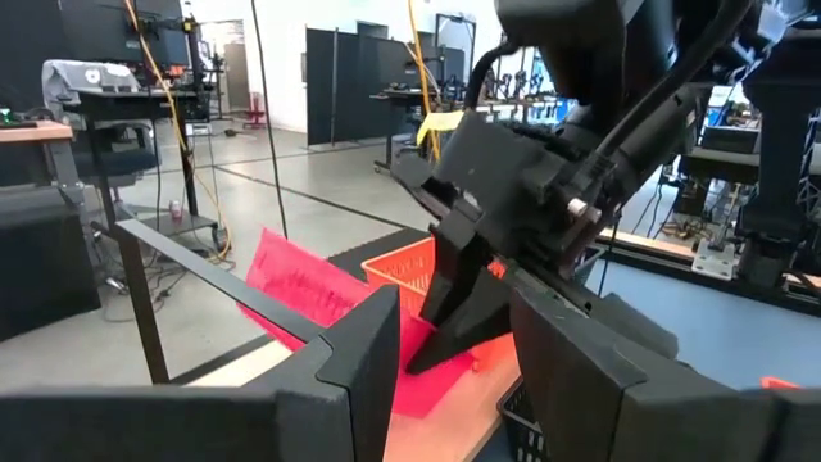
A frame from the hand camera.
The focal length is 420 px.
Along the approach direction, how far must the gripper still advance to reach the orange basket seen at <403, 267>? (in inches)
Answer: 12.1 in.
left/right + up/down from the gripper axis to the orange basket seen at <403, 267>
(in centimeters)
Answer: 2.2 cm to the left / 12.8 cm down.
